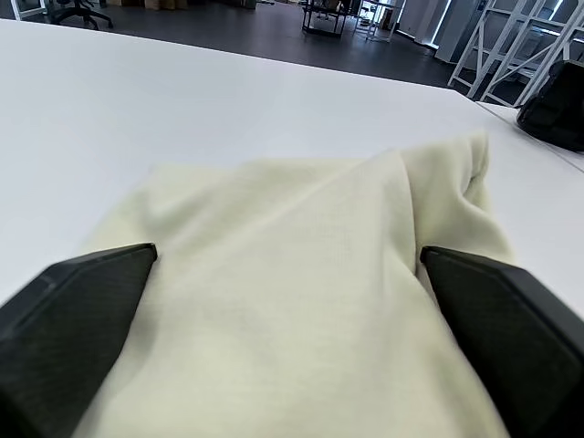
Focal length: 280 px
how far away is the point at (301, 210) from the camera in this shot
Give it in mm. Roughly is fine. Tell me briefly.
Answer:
The range from the camera to the point at (301, 210) is 104 millimeters.
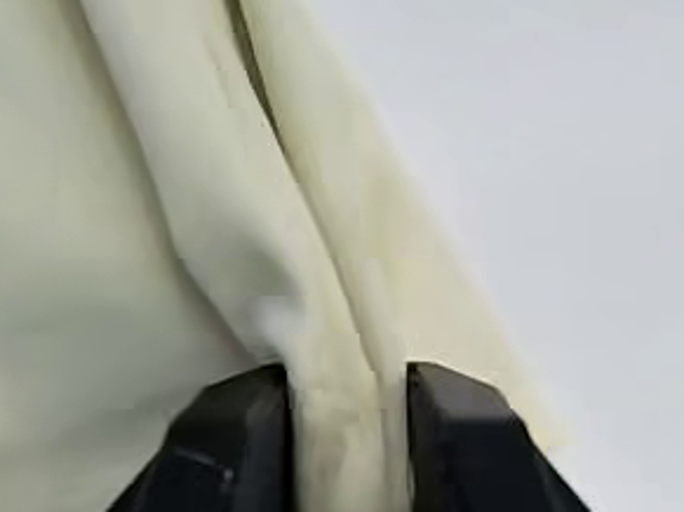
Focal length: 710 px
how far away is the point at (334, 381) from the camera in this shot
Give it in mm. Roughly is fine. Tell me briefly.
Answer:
The range from the camera to the point at (334, 381) is 90 millimeters.
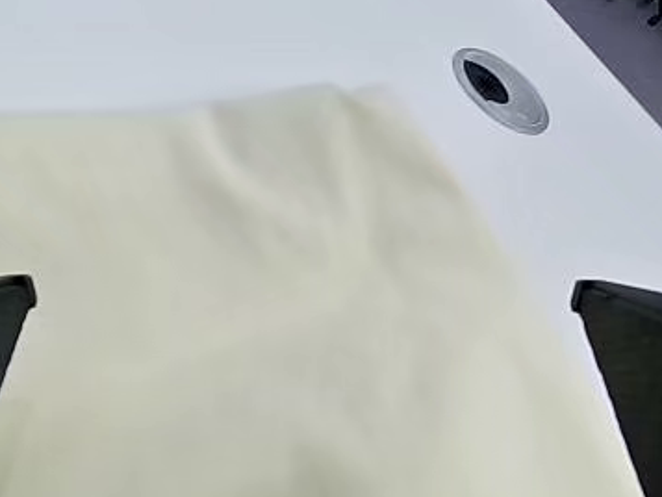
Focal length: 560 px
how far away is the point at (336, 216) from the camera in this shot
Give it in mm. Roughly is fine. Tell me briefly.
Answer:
The range from the camera to the point at (336, 216) is 183 millimeters.
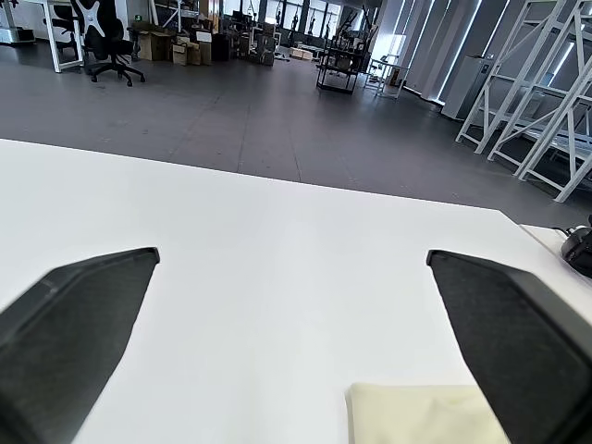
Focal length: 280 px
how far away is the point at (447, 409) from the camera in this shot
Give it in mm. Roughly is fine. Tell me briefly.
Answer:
The range from the camera to the point at (447, 409) is 186 millimeters.
